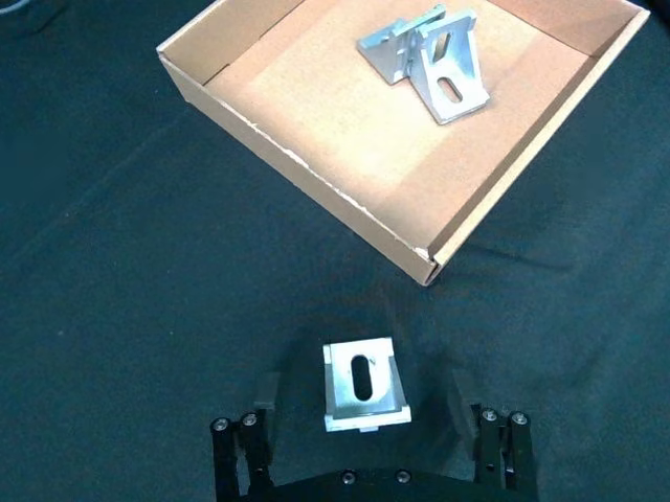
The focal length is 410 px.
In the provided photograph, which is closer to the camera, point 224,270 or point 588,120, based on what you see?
point 224,270

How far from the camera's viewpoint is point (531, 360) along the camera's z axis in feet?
0.692

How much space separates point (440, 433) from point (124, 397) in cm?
16.1

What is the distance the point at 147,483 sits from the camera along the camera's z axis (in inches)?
7.76

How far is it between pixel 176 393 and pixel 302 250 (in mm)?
100

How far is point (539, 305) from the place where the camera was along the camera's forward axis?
0.722 ft

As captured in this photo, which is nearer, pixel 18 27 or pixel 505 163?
pixel 505 163

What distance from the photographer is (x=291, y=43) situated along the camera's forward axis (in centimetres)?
28.2

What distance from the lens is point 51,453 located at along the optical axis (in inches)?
8.00

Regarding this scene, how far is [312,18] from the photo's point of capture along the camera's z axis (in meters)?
0.289

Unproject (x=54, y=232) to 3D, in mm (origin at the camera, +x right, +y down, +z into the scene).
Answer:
(-166, -11, 243)

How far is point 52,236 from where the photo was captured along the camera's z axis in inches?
9.54

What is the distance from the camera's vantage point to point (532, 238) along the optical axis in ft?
0.763

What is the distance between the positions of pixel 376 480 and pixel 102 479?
16.6cm

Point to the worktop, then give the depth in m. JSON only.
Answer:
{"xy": [126, 314], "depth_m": 0.225}

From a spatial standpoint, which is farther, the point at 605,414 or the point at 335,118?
the point at 335,118

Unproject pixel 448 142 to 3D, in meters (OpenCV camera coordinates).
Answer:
(0.070, -0.067, 0.252)

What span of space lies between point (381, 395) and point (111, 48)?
0.295 m
